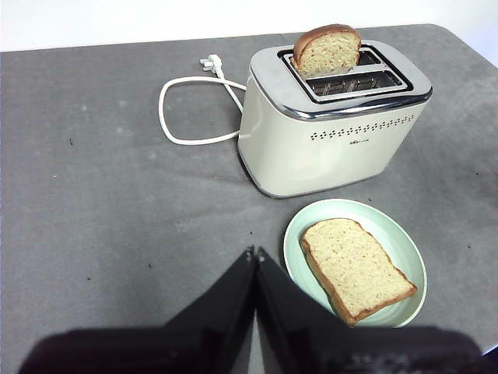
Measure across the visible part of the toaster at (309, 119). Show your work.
Real span ≈ 25.2 cm
Edge pixels: (241, 124), (420, 112)
Apparent span = √((420 − 241)² + (124 − 112)²) = 179 px
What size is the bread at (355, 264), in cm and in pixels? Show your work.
Real span ≈ 14.0 cm
Edge pixels: (328, 219), (382, 308)
Apparent span = √((382 − 328)² + (308 − 219)²) = 104 px
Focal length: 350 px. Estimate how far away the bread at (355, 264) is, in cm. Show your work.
Distance = focal length × real span / apparent span = 350 × 14.0 / 104 = 47.1 cm
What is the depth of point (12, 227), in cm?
46.5
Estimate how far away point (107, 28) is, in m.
0.73
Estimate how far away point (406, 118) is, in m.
0.48
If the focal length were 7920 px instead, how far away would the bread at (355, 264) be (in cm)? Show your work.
Distance = focal length × real span / apparent span = 7920 × 14.0 / 104 = 1066.2 cm
